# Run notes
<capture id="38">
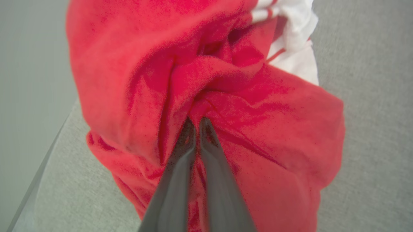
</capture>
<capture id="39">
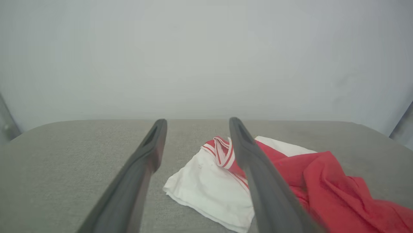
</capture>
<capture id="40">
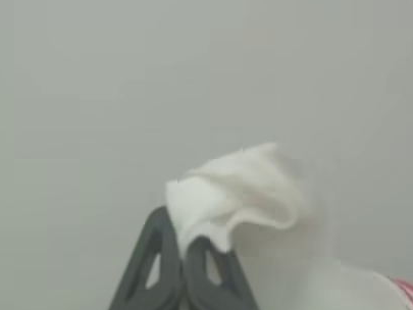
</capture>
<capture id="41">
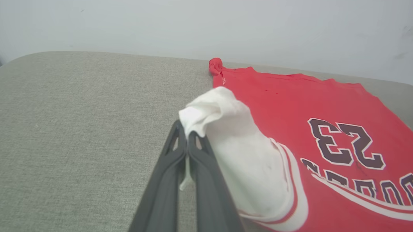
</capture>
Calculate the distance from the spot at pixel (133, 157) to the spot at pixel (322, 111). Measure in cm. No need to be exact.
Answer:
31cm
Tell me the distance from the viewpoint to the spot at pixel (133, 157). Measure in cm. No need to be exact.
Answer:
21cm
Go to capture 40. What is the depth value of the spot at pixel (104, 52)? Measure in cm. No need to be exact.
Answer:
45cm
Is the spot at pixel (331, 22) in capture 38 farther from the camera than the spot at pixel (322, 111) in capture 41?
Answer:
no
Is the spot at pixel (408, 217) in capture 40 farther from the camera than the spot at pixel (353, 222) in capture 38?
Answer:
yes
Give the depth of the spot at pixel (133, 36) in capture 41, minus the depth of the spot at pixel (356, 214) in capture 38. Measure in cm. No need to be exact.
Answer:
45cm
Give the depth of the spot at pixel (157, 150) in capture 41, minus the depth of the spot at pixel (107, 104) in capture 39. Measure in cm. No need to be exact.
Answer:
-38cm
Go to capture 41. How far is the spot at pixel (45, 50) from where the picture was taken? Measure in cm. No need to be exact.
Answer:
59cm
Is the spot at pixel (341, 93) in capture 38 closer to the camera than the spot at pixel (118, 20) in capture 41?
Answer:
yes
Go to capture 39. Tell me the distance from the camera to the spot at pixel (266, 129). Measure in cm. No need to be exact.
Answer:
46cm
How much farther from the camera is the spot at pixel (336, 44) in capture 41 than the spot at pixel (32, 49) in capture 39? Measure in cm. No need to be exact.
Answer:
14cm
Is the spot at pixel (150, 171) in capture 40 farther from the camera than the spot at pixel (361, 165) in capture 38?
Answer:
yes
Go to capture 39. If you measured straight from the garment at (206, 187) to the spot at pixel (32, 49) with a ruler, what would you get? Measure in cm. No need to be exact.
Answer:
71cm
